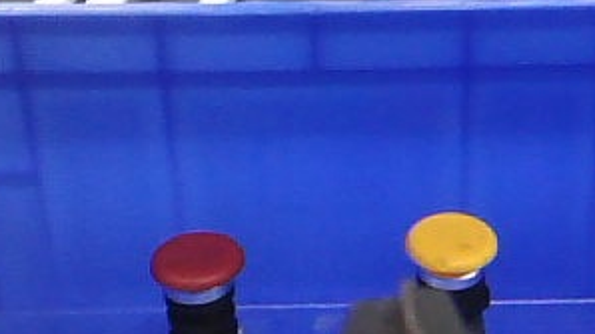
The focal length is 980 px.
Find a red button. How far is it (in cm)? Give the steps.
Location: (196, 261)
Edge pixels: (152, 261), (244, 261)
Size in pixels = 244 - 152 = 92 px
Physical size: about 3.7 cm
Distance = focal length * physical size / size in pixels = 980 * 3.7 / 92 = 39.4 cm
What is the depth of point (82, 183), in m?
0.456
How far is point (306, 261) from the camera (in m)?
0.473
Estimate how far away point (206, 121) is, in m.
0.445
